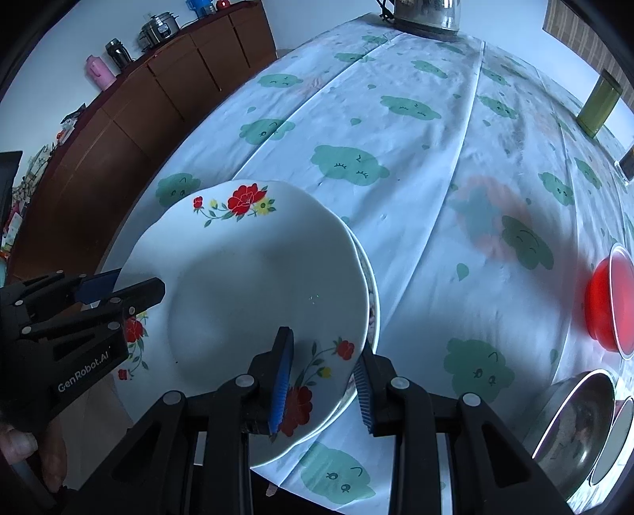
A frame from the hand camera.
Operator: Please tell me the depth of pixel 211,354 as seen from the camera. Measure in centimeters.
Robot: 14.1 centimeters.
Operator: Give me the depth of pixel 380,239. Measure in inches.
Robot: 7.0 inches.
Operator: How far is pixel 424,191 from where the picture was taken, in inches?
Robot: 7.3 inches.
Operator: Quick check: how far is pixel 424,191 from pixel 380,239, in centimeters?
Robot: 6.2 centimeters.
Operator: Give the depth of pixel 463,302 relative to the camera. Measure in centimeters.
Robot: 15.6 centimeters.
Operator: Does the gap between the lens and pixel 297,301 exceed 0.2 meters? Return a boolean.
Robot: False
